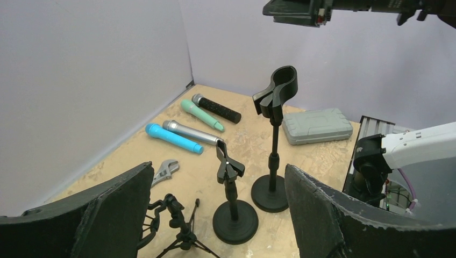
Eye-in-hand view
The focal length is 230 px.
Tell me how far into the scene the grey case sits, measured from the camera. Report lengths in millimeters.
722 mm.
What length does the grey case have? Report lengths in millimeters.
204 mm.
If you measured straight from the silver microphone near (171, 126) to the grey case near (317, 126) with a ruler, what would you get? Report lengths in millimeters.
482 mm.
